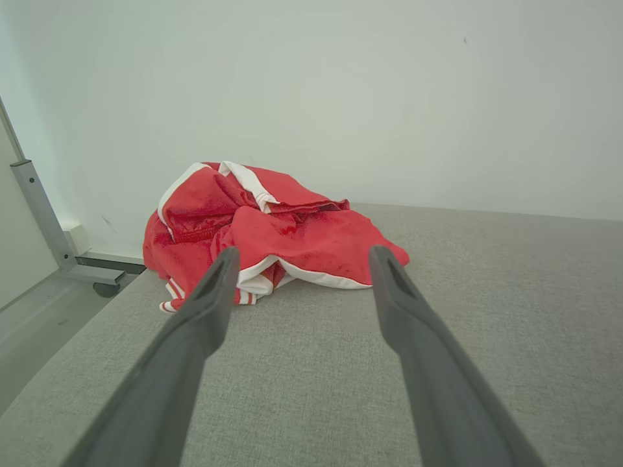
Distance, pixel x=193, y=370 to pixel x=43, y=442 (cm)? They're about 24.5 cm apart.
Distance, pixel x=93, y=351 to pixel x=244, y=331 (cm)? They're about 14.3 cm apart.
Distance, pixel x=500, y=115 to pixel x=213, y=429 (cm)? They're about 64.7 cm apart.
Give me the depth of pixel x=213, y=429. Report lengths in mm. 205 mm, roughly.
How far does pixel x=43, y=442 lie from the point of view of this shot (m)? It's about 0.204 m away.
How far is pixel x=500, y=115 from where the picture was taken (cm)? I'd say 56.9 cm.
